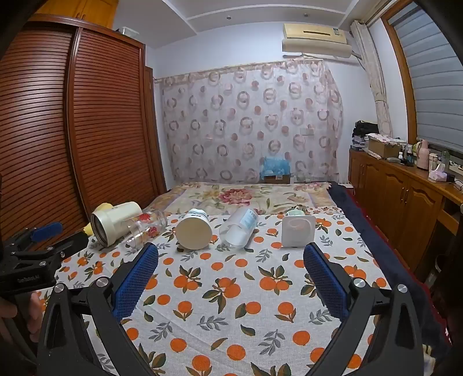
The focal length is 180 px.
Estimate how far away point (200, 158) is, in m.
2.288
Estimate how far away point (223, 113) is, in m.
2.036
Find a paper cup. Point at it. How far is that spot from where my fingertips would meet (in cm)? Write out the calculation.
Where the fingertips would meet: pixel (232, 244), depth ≈ 12.9 cm
Paper cup: pixel (194, 231), depth ≈ 33.0 cm
Forward = object depth - fingertip depth = 33.0 - 12.9 = 20.1 cm
Right of the fingertips ≈ -6.9 cm
Down from the fingertips ≈ 3.3 cm
Total distance = sqrt(forward^2 + right^2 + down^2) = sqrt(20.1^2 + (-6.9)^2 + 3.3^2) = 21.5 cm
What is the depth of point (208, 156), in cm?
226.0
